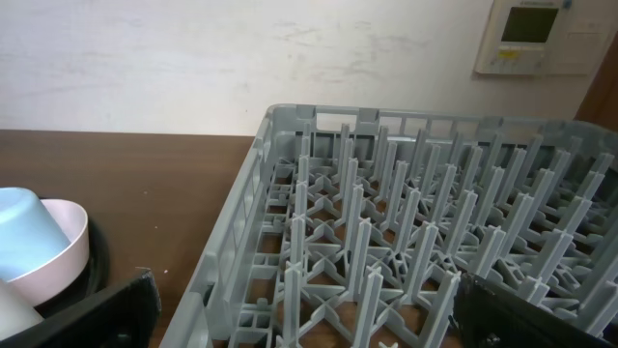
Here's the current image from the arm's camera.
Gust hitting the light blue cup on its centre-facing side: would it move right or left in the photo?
left
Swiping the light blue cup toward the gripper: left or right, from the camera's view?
right
